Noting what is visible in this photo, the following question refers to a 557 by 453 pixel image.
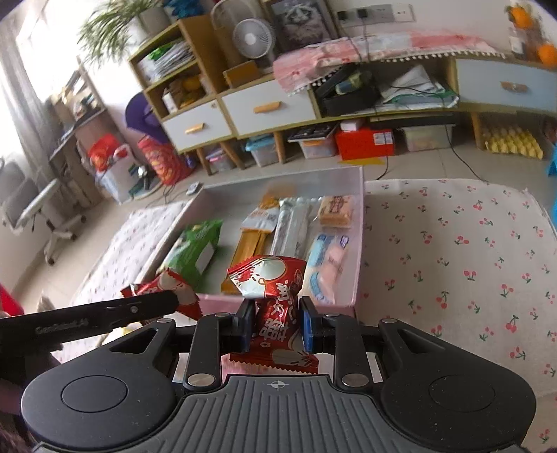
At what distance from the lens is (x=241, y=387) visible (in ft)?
0.173

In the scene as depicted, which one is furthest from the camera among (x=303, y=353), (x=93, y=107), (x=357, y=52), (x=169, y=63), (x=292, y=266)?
(x=93, y=107)

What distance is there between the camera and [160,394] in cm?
4.6

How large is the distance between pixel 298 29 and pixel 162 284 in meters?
1.162

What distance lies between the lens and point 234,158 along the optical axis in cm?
125.2

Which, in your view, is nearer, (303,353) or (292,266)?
(303,353)

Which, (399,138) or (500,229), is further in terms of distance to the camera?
(399,138)

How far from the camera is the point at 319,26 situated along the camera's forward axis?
87.3 centimetres

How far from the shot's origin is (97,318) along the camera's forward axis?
114mm

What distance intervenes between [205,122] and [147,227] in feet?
2.571

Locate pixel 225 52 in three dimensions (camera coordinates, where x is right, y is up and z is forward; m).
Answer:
(-0.227, 0.759, 0.948)

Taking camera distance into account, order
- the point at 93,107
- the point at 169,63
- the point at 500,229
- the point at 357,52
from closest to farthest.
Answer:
the point at 500,229 < the point at 357,52 < the point at 169,63 < the point at 93,107

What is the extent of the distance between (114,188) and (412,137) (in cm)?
183.5

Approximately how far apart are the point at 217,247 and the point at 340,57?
782 mm

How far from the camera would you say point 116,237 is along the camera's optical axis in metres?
0.517

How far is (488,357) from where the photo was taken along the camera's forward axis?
142mm

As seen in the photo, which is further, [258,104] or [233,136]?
[233,136]

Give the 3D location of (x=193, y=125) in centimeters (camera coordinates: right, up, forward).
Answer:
(-40.0, 47.9, 114.1)

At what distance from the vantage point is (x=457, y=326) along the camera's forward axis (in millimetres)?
176

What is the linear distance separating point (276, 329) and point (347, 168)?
25.5cm

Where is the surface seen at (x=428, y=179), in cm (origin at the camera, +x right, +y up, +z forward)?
(20.7, 6.7, 32.0)

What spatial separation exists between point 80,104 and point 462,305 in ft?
8.058

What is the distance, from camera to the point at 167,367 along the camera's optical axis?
6.8cm
